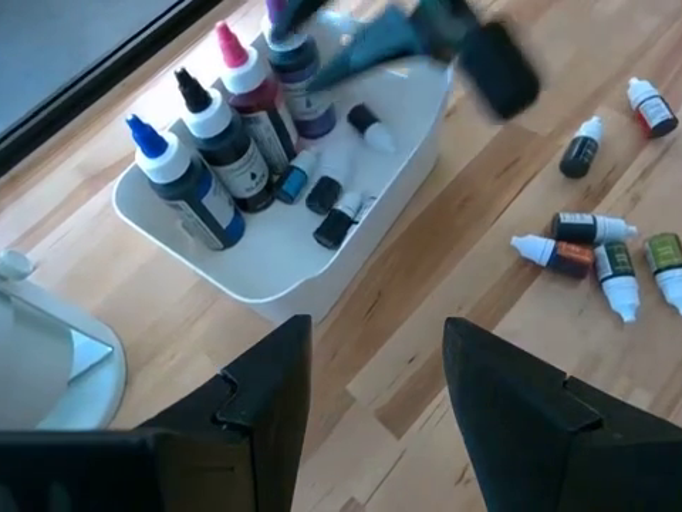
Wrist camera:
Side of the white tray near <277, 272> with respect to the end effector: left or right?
Left

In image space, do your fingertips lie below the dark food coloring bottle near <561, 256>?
Yes

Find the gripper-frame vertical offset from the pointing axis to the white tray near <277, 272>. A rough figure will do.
Down by 7 cm

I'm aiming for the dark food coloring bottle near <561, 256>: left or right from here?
Right

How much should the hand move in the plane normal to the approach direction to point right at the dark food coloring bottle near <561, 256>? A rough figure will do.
Right by 13 cm, then down by 4 cm

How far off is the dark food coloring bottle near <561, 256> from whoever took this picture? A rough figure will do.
29 cm

